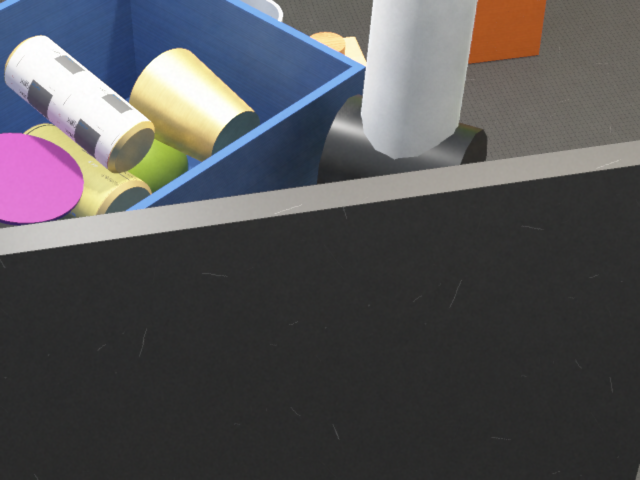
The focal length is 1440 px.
The spot at pixel (276, 386) nearer to the lens than the cup seen at (190, 105)? Answer yes or no.

Yes.

If I'm looking through this camera, how far away is the can seen at (79, 104), in feet? Leave out the unit.

3.9

the camera and the spot at pixel (32, 119) more than 10 feet apart? Answer yes or no.

No.

What distance is the spot at pixel (172, 173) from the camera at, in feet? Leave out the unit.

4.2

